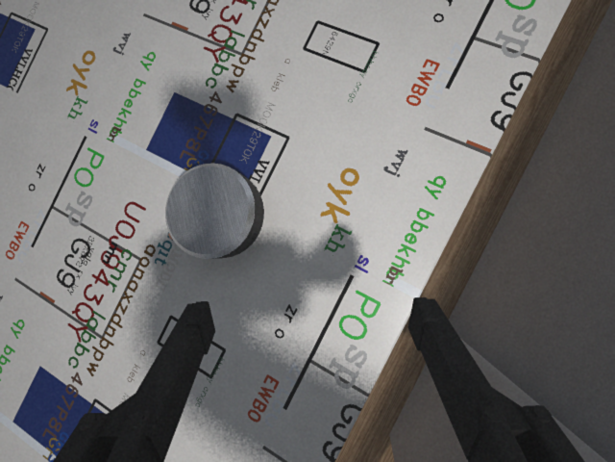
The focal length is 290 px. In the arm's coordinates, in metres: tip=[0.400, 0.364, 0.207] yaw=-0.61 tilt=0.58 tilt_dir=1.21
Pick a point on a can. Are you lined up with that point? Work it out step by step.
Can: at (213, 212)
Where the gripper would land: (331, 285)
Error right in the image ≈ -0.097 m
Error up in the image ≈ 0.066 m
Image right, in the arm's axes = (cos(yaw), sin(yaw)) = (cos(-0.61), sin(-0.61)) = (0.820, -0.573)
Image up, in the arm's axes = (-sin(yaw), cos(yaw)) = (0.573, 0.820)
Move = error right × image right + error up × image up = -0.097 × (0.820, -0.573) + 0.066 × (0.573, 0.820) = (-0.042, 0.110) m
Goal = tip + move = (0.400, 0.364) + (-0.042, 0.110) = (0.358, 0.474) m
Distance to move = √((-0.042)² + 0.110²) = 0.118 m
Lined up (within 0.02 m)? 0.118 ≥ 0.02, so no
